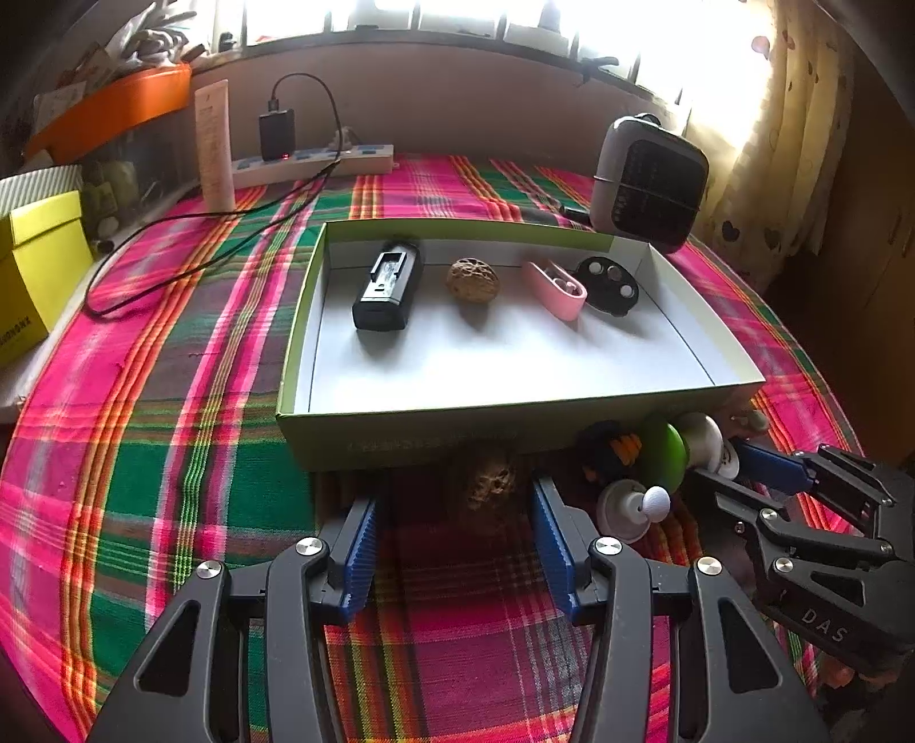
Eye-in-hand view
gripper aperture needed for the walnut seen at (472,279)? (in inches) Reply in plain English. Measured across, the walnut seen at (472,279) comes to 1 inch.
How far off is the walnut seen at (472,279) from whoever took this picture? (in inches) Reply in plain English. Relative to the camera, the walnut seen at (472,279) sits at a depth of 7 inches.
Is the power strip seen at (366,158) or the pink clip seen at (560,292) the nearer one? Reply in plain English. Comparing the power strip seen at (366,158) with the pink clip seen at (560,292), the nearer to the camera is the pink clip.
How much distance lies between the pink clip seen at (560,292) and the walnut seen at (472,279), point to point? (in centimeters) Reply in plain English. Measured in 3D, the distance from the pink clip seen at (560,292) to the walnut seen at (472,279) is 5 centimeters.
